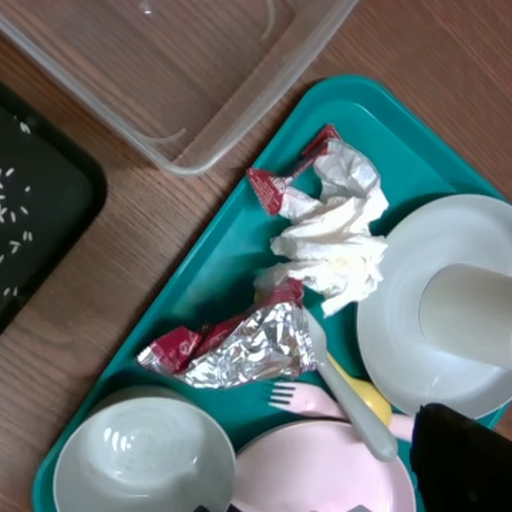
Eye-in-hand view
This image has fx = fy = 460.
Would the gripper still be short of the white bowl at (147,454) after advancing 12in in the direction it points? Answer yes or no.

no

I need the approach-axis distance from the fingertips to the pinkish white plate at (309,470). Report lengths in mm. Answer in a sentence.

In the gripper's forward direction, the gap from the tips to the pinkish white plate at (309,470) measures 190mm.

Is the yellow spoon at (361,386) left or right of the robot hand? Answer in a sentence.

Relative to my fingers, the yellow spoon at (361,386) is on my right.

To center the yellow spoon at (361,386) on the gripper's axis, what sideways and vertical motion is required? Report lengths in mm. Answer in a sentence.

To line the gripper up with the yellow spoon at (361,386) in its own frame, it should move 131mm to the right and 177mm down.

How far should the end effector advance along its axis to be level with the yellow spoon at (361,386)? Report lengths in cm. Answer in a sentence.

The forward offset of the yellow spoon at (361,386) from the gripper's fingertips along the approach axis is 20.9cm.

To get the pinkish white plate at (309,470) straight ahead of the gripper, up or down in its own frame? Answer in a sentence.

In the gripper frame, the vertical direction toward the pinkish white plate at (309,470) is down.

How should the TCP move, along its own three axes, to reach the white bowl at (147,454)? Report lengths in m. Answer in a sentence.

The fingertips will meet the white bowl at (147,454) after a gripper-frame move of 0.036m to the left, 0.216m down and 0.177m forward.

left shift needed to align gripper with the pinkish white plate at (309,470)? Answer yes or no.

no

